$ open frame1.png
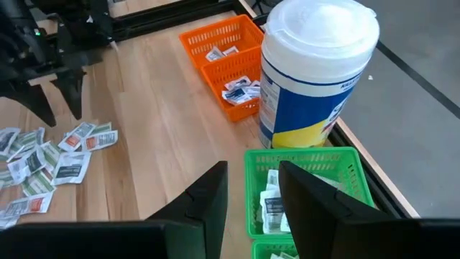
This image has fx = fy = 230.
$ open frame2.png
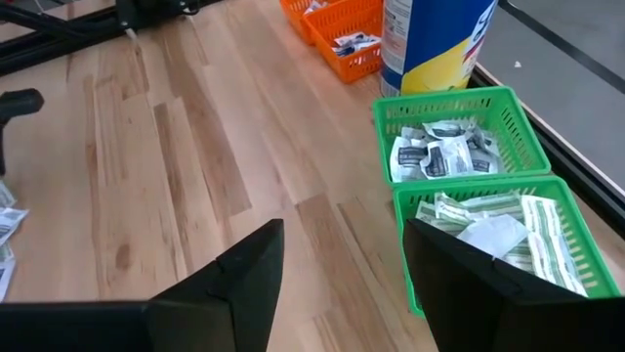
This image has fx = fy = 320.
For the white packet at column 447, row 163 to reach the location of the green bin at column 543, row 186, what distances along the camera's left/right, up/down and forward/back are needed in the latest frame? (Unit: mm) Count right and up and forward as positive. [74, -22, -33]
